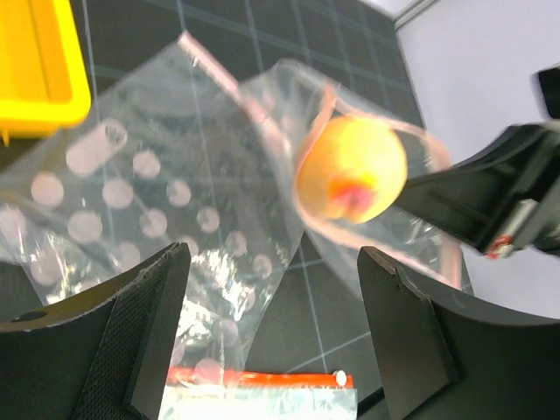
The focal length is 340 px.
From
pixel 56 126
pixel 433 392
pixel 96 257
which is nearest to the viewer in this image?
pixel 433 392

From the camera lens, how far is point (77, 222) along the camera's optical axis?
10.80 inches

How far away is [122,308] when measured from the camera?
87 millimetres

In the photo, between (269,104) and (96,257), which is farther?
(269,104)

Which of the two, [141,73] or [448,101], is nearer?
[141,73]

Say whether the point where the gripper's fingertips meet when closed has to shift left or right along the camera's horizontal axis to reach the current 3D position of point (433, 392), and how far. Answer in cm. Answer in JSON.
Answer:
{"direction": "right", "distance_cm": 3.9}

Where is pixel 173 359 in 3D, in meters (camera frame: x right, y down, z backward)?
(-0.092, 0.127, -0.294)

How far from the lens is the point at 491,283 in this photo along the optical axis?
0.723 m

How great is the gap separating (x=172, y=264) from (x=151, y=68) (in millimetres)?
299

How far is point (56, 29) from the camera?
0.253 metres

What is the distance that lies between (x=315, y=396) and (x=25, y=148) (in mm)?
360

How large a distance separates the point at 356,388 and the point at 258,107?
374 millimetres

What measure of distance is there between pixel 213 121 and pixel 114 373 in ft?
1.120

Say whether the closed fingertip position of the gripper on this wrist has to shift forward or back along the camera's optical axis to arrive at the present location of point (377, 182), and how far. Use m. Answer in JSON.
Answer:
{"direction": "forward", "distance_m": 0.066}

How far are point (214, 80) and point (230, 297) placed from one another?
250mm

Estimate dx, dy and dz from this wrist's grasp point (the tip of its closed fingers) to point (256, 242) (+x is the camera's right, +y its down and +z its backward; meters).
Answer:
(-0.024, 0.016, -0.235)

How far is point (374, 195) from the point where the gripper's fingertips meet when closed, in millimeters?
99

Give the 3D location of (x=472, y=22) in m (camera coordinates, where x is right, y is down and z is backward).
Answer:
(0.411, -0.407, -0.729)

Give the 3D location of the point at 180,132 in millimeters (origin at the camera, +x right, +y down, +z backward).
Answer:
(-105, -83, -359)

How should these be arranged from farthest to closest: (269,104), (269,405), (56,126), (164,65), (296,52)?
(296,52), (269,104), (164,65), (269,405), (56,126)

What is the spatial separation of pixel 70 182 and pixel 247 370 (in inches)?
9.24

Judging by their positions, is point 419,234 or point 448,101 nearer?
point 419,234

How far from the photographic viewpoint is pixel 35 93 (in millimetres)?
277

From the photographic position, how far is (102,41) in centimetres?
33.0

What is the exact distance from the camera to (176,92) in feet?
1.210

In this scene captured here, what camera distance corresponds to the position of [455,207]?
26.4 centimetres

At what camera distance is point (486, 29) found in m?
0.709
